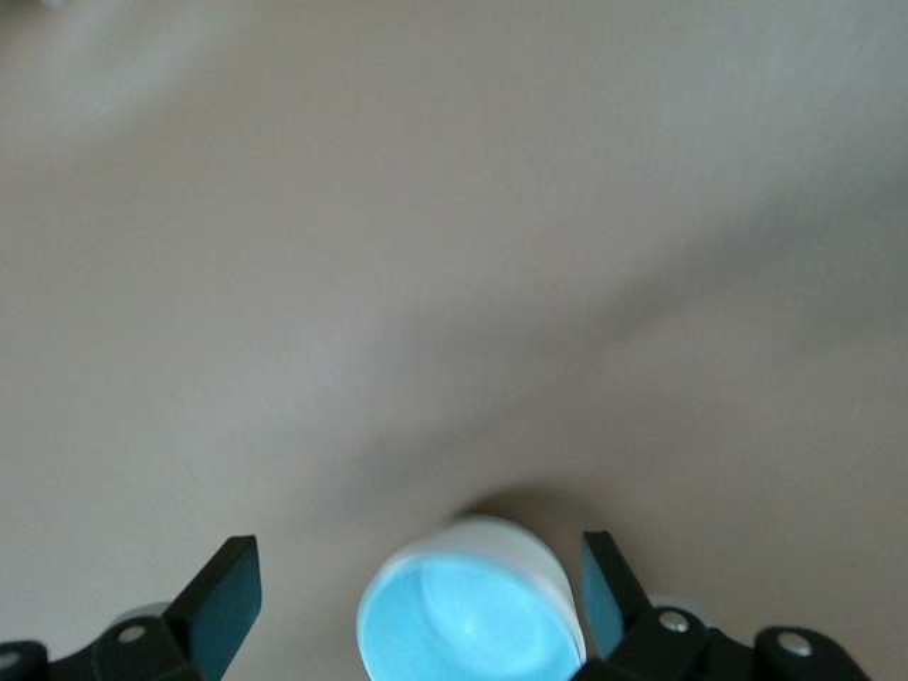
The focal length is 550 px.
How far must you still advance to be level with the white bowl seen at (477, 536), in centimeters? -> 12.9 cm
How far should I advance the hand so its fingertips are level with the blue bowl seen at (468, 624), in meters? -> 0.124 m
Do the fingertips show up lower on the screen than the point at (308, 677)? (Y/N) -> N
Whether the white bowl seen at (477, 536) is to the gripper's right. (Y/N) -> Y
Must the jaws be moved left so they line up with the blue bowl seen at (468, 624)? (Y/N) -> N
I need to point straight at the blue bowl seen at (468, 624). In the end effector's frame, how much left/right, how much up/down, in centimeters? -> right: 1.8 cm / down: 11.0 cm
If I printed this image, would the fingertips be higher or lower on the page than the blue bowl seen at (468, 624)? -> higher
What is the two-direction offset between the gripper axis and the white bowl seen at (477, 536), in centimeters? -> right: 2.3 cm / down: 6.1 cm
